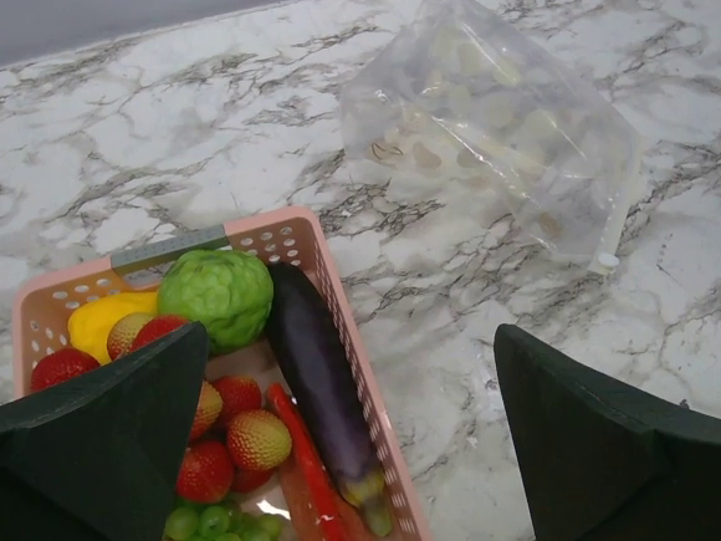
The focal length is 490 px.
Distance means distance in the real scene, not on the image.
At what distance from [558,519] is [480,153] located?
0.42 meters

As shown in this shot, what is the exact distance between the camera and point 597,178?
0.47 meters

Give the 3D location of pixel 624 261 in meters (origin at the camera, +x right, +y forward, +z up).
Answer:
(0.237, 0.429, 0.008)

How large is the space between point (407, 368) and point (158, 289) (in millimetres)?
193

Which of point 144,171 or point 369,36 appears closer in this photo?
point 144,171

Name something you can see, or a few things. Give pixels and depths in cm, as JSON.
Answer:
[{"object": "red chili", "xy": [308, 468], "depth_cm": 29.7}, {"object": "dark purple eggplant", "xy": [320, 381], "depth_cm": 33.5}, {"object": "round green fruit", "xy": [216, 295], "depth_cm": 30.4}]

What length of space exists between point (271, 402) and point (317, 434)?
38 mm

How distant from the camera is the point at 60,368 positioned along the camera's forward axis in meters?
0.28

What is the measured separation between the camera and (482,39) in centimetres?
55.2

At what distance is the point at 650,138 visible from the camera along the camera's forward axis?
1.613 ft

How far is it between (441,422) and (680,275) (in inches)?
10.01

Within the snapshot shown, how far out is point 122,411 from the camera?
0.324 feet

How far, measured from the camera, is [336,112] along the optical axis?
19.95 inches

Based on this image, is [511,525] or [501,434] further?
[501,434]

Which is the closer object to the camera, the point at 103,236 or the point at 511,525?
the point at 511,525

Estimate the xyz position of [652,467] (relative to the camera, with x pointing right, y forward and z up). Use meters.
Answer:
(0.040, 0.065, -0.027)

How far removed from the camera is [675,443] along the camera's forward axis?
6.1 centimetres

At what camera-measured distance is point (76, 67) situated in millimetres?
536
